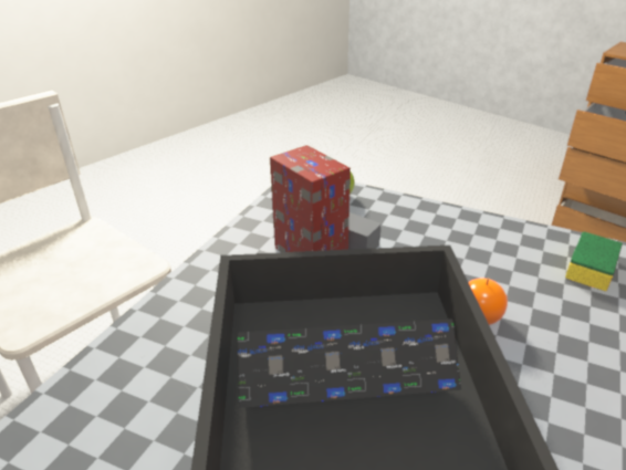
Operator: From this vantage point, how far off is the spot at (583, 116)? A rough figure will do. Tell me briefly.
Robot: Roughly 1.96 meters.
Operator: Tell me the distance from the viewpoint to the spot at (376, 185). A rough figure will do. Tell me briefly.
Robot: Estimated at 2.81 meters.
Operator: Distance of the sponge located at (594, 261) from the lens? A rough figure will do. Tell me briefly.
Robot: 0.72 meters or so.
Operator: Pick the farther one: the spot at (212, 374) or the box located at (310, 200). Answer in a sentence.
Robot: My answer is the box located at (310, 200).
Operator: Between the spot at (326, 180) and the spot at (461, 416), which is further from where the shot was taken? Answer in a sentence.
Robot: That would be the spot at (326, 180).
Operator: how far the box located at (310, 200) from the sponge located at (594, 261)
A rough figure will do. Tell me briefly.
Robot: Close to 0.41 meters.
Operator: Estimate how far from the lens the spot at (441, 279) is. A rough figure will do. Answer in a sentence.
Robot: The spot at (441, 279) sits about 0.70 meters away.
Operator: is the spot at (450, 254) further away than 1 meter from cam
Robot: no
